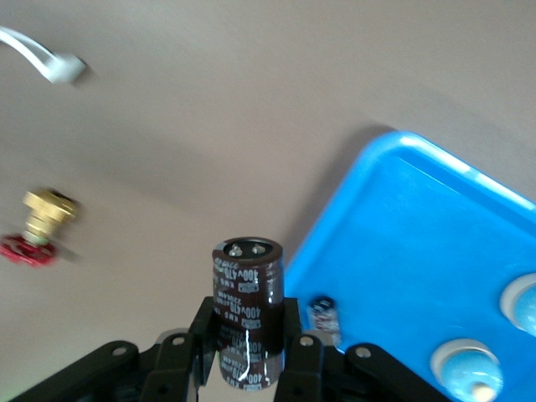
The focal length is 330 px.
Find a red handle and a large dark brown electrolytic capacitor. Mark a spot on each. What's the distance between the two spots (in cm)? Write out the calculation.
Red handle: pixel (33, 252), depth ≈ 33.0 cm
Large dark brown electrolytic capacitor: pixel (246, 289), depth ≈ 13.0 cm
Gap in the image plane ≈ 23.4 cm
Depth gap = 33.0 - 13.0 = 20.0 cm
Distance = √(gap in the image plane² + depth gap²) = √(23.4² + 20.0²) = 30.8 cm
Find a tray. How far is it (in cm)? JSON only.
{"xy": [419, 226], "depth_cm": 31.9}
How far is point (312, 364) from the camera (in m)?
0.101
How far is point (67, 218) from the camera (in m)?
0.338
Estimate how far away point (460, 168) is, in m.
0.274
